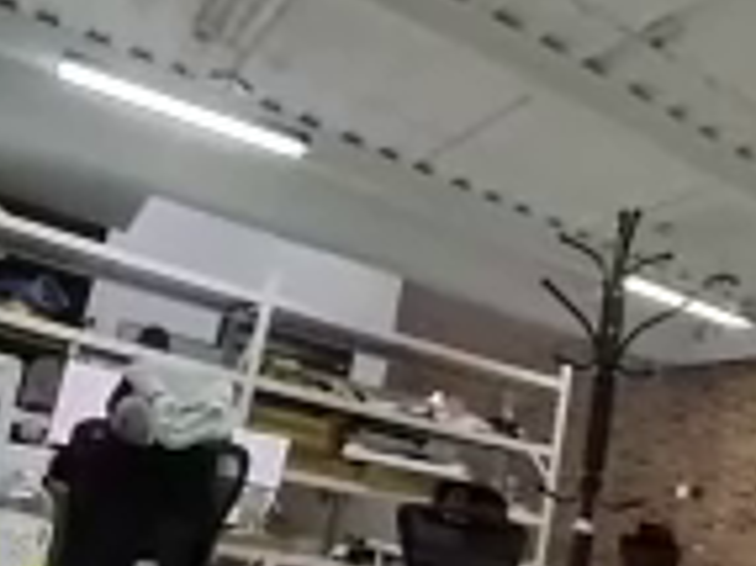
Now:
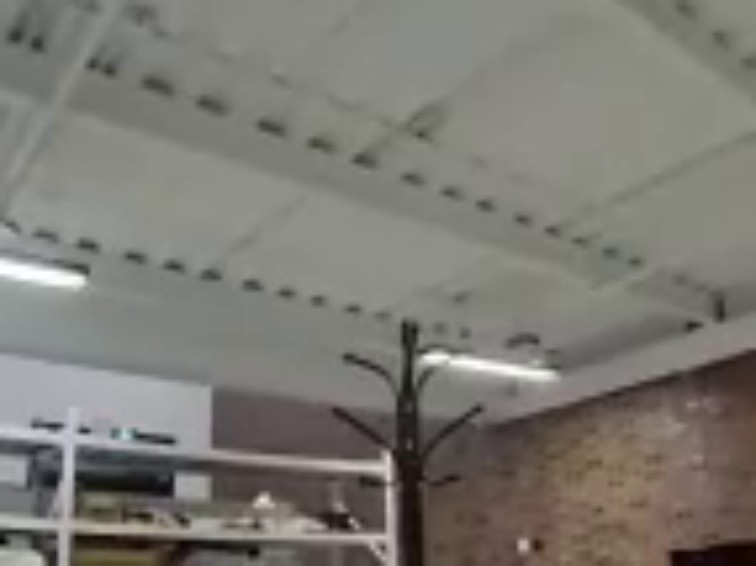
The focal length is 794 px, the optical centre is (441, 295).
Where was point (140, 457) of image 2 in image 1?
[329, 328]
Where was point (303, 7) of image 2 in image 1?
out of view
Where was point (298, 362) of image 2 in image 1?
[494, 270]
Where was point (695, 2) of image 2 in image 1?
out of view
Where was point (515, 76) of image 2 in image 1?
out of view
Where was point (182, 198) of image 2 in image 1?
[408, 82]
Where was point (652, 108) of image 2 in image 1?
out of view
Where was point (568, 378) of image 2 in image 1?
out of view
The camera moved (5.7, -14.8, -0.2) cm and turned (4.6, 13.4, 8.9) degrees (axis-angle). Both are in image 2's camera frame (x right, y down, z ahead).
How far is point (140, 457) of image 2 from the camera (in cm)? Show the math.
Same point in image 1: (329, 328)
Lens distortion: too large to triangulate
Depth by eye ≈ 351.3 cm
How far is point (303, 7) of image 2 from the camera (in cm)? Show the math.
Same point in image 1: out of view, so can't triangulate
Depth by eye ≈ 234.4 cm
